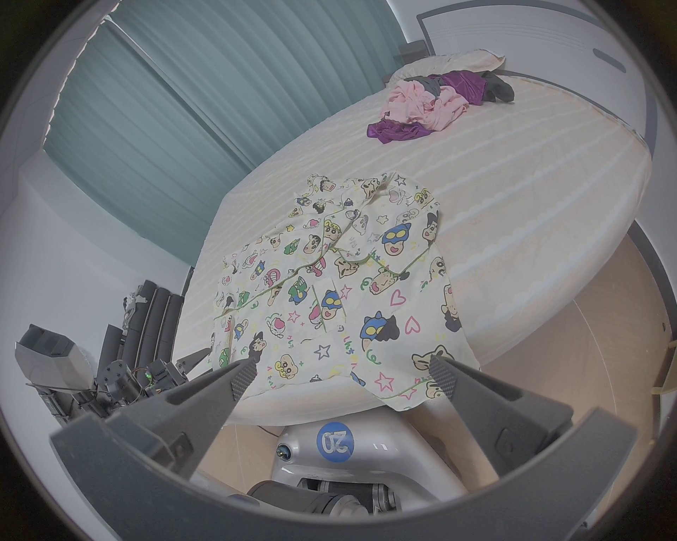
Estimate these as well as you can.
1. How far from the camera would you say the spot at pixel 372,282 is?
Approx. 265 mm.
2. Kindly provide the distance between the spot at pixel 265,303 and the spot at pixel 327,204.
Approx. 270 mm.
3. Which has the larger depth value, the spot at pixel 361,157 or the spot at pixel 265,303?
The spot at pixel 361,157.
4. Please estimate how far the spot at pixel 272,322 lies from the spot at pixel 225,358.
Approx. 164 mm.
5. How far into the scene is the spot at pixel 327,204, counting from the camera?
Approx. 427 mm.
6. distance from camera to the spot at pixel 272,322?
Approx. 341 mm.
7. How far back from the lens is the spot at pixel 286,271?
Approx. 390 mm.
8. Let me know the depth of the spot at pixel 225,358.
Approx. 353 mm.
